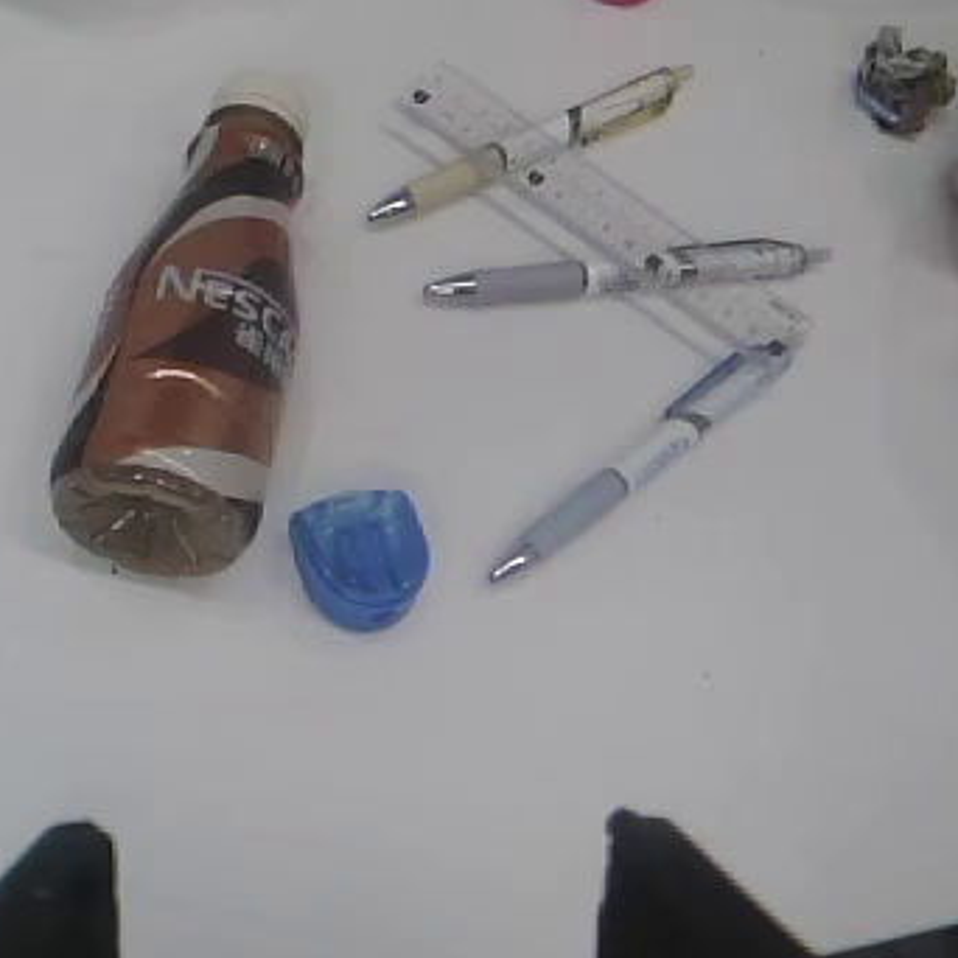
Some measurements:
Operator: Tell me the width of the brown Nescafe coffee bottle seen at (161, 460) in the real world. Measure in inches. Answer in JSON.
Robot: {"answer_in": 2.1}
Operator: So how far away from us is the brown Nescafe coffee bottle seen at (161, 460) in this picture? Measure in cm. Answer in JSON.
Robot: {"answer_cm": 35.2}
